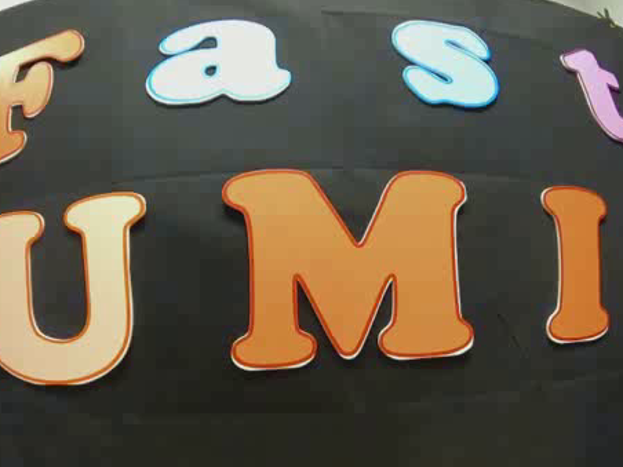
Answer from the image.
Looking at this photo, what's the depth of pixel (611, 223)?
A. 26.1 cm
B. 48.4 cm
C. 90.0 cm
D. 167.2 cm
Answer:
C
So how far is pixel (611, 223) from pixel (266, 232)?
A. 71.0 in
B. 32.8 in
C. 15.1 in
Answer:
B
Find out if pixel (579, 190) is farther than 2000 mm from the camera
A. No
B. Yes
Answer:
A
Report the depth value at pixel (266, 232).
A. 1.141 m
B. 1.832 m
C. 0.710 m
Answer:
C
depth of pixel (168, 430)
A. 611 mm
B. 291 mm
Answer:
A
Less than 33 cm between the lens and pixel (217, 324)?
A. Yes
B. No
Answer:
B
